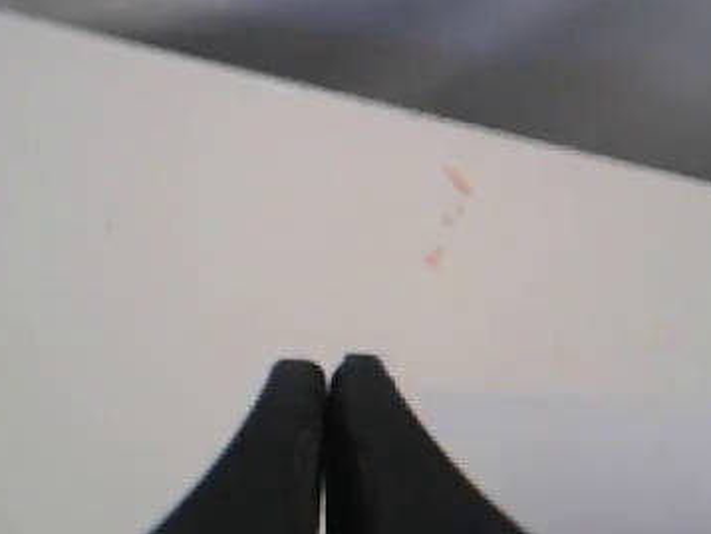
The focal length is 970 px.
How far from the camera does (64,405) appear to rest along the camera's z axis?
1.387 feet

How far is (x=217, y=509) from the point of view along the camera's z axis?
0.082m

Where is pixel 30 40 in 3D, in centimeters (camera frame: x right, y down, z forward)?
(-19.6, -13.7, 57.8)

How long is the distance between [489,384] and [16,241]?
0.242 meters

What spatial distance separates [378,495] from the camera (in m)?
0.086

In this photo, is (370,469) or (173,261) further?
(173,261)

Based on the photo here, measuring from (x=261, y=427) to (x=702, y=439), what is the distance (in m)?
0.447

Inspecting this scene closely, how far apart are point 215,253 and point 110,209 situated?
2.35 inches

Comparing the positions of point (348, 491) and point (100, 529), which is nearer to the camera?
point (348, 491)

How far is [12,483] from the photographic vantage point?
0.395 meters

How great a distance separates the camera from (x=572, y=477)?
46.5 cm

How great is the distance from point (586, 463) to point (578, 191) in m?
0.195

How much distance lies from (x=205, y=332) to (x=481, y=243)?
174mm

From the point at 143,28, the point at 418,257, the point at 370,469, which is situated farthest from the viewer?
the point at 143,28

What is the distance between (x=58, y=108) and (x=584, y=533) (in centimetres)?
35.3

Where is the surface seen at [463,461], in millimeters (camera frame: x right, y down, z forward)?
(49, 89, 456)

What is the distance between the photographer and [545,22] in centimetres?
71.6

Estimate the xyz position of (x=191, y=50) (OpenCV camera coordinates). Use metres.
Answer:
(-0.128, -0.169, 0.752)

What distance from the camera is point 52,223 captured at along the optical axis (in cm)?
48.7

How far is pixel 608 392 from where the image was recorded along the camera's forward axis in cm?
50.5

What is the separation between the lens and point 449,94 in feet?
2.519

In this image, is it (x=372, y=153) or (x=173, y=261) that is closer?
(x=173, y=261)

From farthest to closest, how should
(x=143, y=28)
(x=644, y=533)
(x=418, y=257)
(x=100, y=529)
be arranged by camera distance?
(x=143, y=28), (x=418, y=257), (x=644, y=533), (x=100, y=529)
